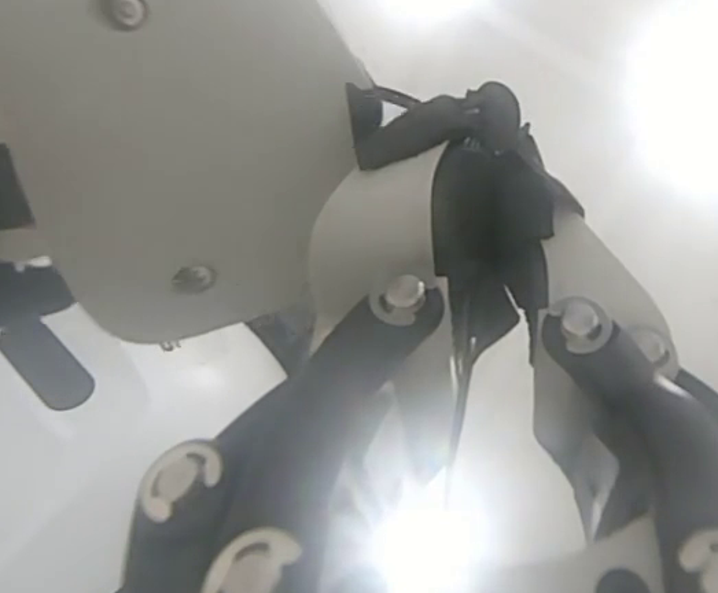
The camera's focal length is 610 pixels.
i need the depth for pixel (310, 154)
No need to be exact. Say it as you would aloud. five inches
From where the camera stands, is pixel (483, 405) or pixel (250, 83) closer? pixel (250, 83)
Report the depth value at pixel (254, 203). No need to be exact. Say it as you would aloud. five inches
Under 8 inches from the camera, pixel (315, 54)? yes
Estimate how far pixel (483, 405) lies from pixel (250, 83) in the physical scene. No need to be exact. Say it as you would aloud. one hundred thirty-three inches
